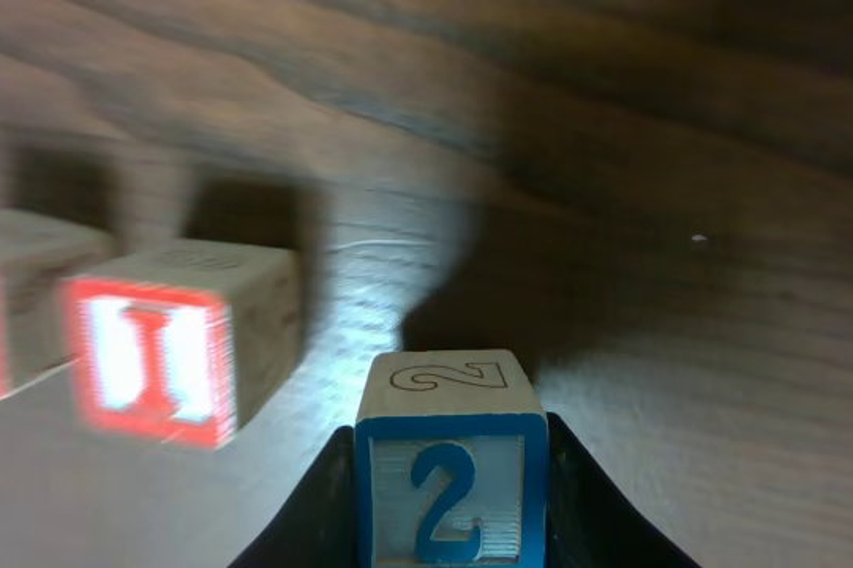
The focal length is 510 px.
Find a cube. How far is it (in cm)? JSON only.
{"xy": [450, 426], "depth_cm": 7.4}
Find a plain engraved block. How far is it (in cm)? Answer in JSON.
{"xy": [8, 251], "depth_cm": 9.6}
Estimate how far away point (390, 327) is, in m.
0.11
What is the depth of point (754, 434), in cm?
10.3
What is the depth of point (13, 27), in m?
0.11
